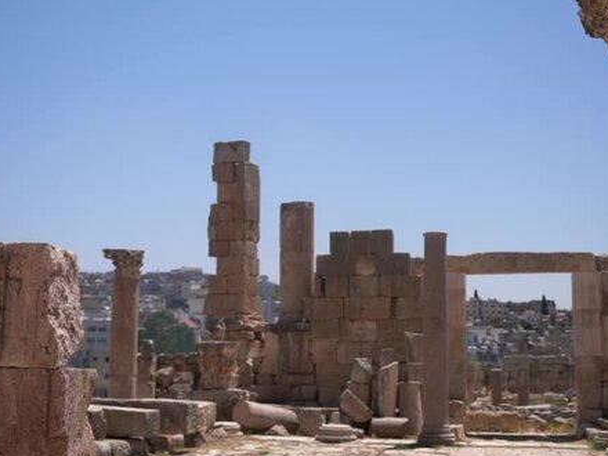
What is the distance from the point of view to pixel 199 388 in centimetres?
1644

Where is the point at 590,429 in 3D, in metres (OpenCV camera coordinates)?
(4.48, 3.14, 14.03)

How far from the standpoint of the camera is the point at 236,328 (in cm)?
2049

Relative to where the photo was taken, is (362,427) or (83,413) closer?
(83,413)

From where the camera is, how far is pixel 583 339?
51.0 ft

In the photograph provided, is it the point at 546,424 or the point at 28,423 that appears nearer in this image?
the point at 28,423

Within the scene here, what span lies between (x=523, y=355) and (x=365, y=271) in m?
16.9

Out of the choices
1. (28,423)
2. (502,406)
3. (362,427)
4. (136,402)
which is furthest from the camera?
(502,406)

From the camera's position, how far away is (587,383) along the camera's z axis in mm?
15462

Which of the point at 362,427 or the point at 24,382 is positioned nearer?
the point at 24,382

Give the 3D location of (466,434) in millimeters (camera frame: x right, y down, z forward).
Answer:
(2793, 3553, 15523)

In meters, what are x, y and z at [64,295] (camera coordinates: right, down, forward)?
(-1.68, 0.47, 6.43)

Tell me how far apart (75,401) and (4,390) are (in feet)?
1.57

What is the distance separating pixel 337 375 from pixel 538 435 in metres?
3.85

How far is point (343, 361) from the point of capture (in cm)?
1696

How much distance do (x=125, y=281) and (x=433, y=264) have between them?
6.52 metres

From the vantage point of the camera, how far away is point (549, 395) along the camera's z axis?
29335 mm

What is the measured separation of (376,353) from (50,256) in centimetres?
1119

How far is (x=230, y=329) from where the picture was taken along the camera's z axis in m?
20.5

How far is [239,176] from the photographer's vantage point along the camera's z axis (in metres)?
21.1

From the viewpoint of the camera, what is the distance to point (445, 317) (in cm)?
1372

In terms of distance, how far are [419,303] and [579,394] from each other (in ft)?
10.7

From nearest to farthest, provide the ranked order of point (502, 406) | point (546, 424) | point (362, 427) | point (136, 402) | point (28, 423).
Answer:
1. point (28, 423)
2. point (136, 402)
3. point (362, 427)
4. point (546, 424)
5. point (502, 406)
